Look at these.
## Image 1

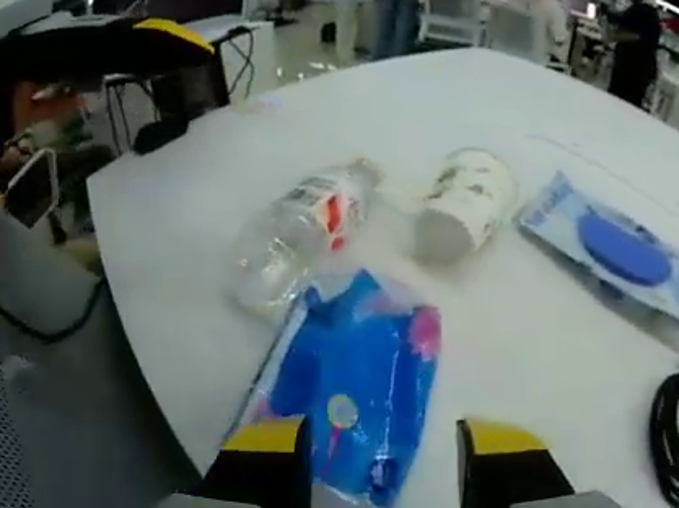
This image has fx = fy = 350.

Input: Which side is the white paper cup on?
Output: right
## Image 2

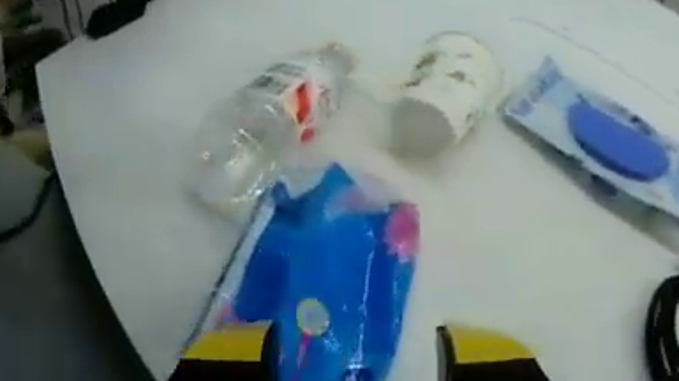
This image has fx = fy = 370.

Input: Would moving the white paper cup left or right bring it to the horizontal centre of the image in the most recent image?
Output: left
